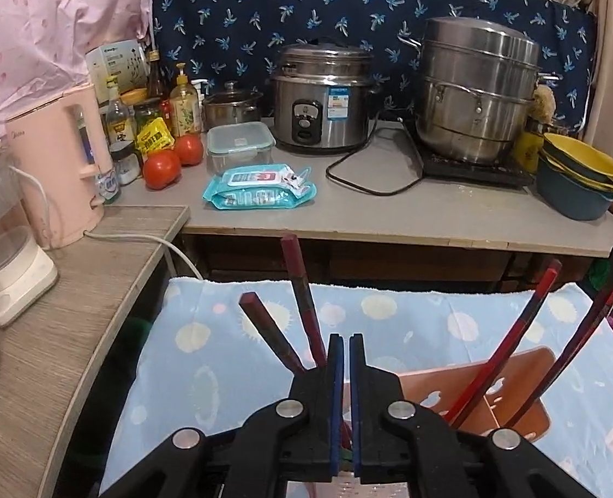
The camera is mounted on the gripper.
Q1. What is the distance between the camera and the steel steamer pot @ (477, 93)?
A1. Roughly 56.6 cm from the viewpoint.

Q2. Camera-to-blue dotted cloth @ (215, 354) range?
A2. 36.6 cm, roughly.

Q3. Is the spot at (604, 423) farther from the camera than the rice cooker @ (322, 101), or is it the other way around?
A3. I think the rice cooker @ (322, 101).

Q4. Between the counter @ (401, 218) and the pink slotted utensil basket @ (521, 382), which is further from where the shot was taken?
A4. I think the counter.

Q5. How far from the camera would you say the spot at (112, 135) is?
A5. Somewhere near 70.9 cm.

Q6. From this vantage point, how far off is the spot at (91, 335)?
A6. I'd estimate 33.3 cm.

Q7. Please compare the spot at (221, 105) and the spot at (379, 272) and say which is nearer to the camera.
A7. The closer one is the spot at (379, 272).

Q8. Can you see whether the spot at (550, 312) or the spot at (575, 105) is farther from the camera?
A8. Farther: the spot at (575, 105)

